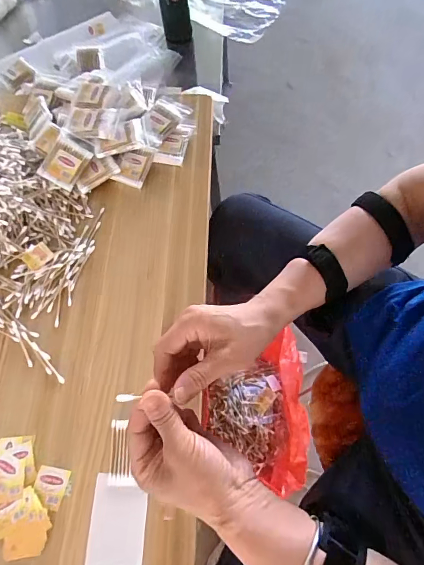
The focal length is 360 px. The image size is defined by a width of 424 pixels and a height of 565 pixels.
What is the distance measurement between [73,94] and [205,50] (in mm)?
404

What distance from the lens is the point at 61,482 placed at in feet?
1.598

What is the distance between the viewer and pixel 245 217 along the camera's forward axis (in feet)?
2.148

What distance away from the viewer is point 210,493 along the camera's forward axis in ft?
0.898

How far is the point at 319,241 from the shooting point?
1.250 feet

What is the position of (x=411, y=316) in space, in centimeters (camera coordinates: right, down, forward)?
(25.4, 4.3, 43.4)

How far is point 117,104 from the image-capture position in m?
0.682

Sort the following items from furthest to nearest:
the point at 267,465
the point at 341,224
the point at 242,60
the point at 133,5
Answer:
the point at 242,60 > the point at 133,5 > the point at 267,465 > the point at 341,224

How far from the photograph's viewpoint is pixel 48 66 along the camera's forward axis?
2.889 ft

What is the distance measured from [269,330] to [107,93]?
564mm

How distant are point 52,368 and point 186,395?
1.018 feet

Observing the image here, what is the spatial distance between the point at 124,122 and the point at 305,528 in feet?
2.145

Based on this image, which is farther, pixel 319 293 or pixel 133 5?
pixel 133 5

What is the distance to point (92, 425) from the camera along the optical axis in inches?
20.30

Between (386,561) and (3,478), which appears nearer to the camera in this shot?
(386,561)

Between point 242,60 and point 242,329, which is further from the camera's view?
point 242,60

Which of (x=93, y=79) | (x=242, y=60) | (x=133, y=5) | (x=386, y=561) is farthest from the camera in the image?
(x=242, y=60)

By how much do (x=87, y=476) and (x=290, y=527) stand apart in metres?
0.313

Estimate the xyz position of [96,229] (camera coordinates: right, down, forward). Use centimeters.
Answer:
(-19.2, -9.2, 63.2)

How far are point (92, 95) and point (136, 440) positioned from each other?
24.40 inches

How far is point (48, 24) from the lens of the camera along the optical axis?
4.577ft

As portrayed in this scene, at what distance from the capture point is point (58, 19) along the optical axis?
1.384 meters

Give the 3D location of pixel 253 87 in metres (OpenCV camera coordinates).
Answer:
(0.184, -0.848, 1.541)
